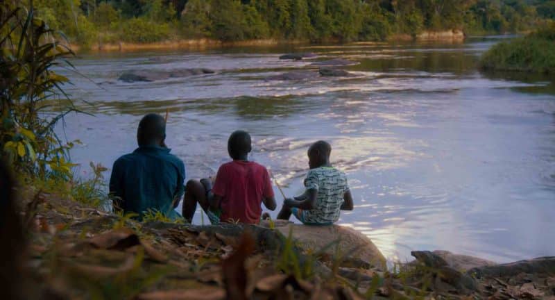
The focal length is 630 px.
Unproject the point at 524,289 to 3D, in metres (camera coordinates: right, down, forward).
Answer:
(1.40, 0.79, 3.58)

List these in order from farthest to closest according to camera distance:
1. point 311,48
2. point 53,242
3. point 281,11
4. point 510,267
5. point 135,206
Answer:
1. point 281,11
2. point 311,48
3. point 135,206
4. point 510,267
5. point 53,242

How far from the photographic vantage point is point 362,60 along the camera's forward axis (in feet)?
104

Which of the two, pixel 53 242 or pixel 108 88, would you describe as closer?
pixel 53 242

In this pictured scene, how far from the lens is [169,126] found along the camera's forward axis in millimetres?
11930

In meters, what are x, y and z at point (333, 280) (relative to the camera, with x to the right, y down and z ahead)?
(0.19, 0.43, 2.10)

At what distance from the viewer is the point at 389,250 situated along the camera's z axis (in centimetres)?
529

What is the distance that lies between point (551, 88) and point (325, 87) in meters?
6.68

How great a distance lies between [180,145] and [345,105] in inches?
231

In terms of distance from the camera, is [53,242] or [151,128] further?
[151,128]

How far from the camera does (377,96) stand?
1694 cm

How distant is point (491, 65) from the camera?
85.0 feet

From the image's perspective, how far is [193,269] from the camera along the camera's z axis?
182 cm

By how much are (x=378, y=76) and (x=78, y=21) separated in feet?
73.4

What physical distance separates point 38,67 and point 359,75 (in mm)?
19216

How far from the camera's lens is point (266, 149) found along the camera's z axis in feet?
31.7

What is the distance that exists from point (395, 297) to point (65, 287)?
1185 mm

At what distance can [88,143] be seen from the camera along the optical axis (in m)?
10.0

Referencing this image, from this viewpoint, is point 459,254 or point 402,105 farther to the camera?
point 402,105

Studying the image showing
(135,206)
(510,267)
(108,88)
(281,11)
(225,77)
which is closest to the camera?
(510,267)

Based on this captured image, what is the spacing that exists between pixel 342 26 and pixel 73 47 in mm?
29129

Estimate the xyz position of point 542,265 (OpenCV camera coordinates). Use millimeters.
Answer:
(1705, 744, 4055)

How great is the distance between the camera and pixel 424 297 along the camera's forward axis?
8.36ft
